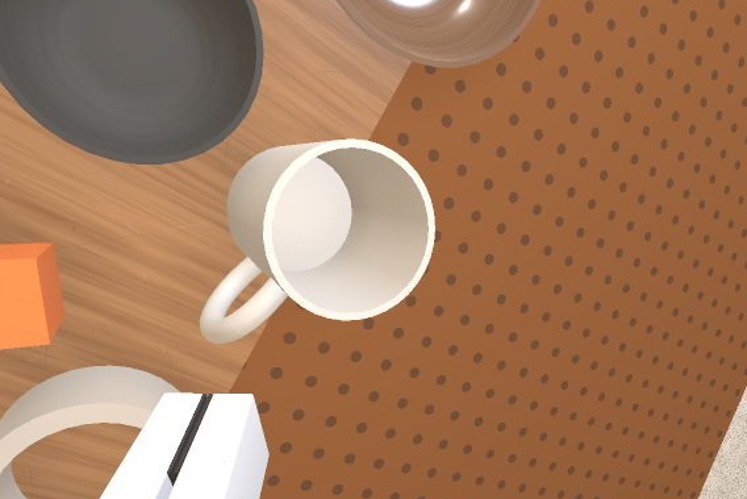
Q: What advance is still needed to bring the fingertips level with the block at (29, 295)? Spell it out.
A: Four inches
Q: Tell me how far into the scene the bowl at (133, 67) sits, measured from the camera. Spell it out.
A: Nine inches
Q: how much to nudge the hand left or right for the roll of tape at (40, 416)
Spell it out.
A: Left four inches
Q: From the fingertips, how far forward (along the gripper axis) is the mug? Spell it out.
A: Seven inches
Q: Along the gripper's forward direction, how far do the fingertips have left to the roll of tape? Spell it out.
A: Three inches
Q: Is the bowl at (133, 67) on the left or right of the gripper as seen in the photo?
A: Left
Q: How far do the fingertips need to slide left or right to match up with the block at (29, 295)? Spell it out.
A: Left four inches
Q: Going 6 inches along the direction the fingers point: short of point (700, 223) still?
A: Yes
